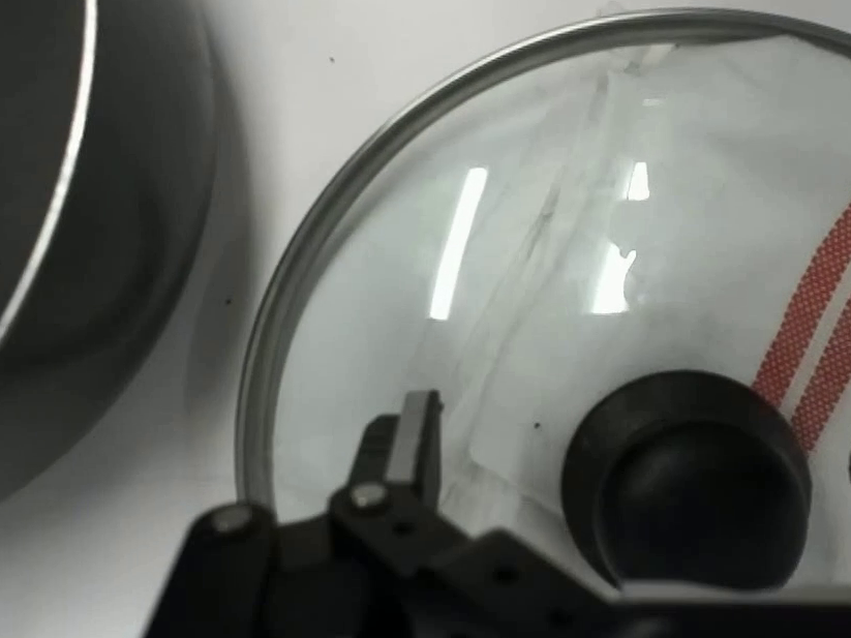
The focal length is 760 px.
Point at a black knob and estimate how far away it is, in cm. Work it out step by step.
Pixel: (697, 498)
Edges: (562, 472), (811, 485)
Size in the image = √((811 − 562)² + (485 − 472)²) = 249 px
Actual size ≈ 6.0 cm
Distance = focal length × actual size ÷ size in the image = 760 × 6.0 ÷ 249 = 18.3 cm
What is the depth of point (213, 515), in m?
0.11
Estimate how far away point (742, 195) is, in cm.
21.0
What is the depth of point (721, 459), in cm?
17.6
